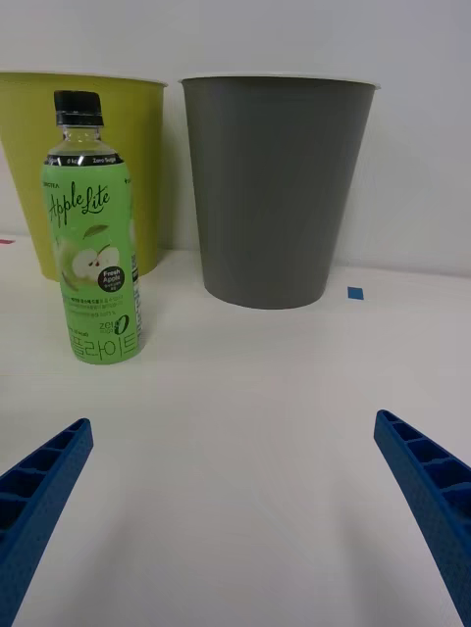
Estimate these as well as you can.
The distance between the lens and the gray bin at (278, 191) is 372mm.
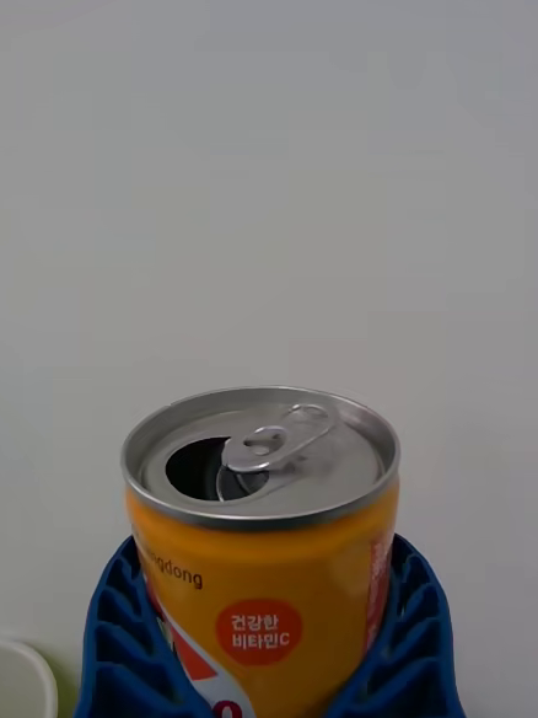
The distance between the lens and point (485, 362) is 174mm.
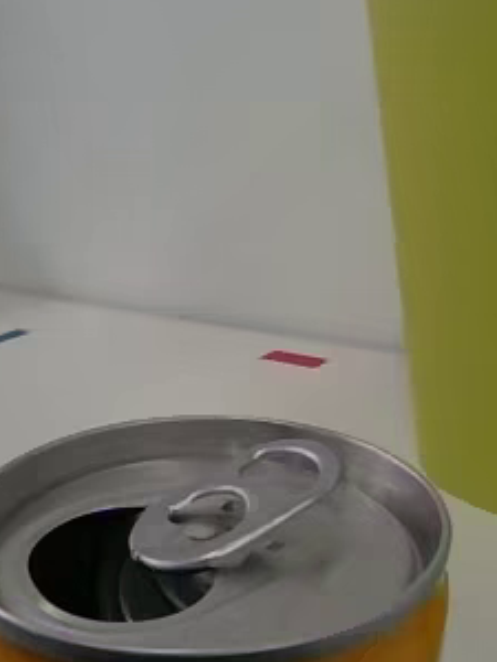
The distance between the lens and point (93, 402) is 525mm.
